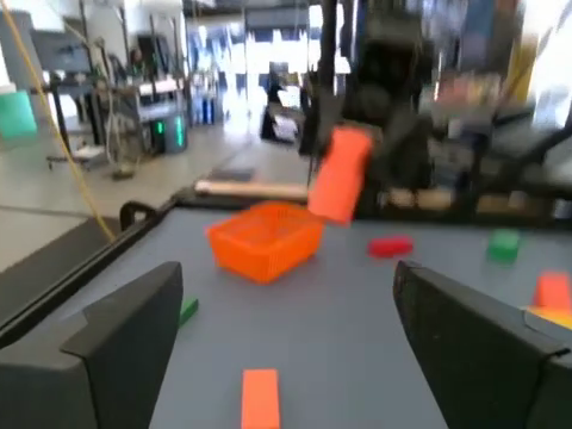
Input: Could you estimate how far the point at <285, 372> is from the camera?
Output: 36.5 cm.
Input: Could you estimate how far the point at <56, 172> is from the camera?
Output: 414.2 cm.
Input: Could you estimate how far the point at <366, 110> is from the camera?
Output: 33.1 cm.
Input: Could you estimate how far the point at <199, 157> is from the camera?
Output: 457.3 cm.
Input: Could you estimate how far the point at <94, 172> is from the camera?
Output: 412.0 cm.
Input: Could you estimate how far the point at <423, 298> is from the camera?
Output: 9.3 cm.
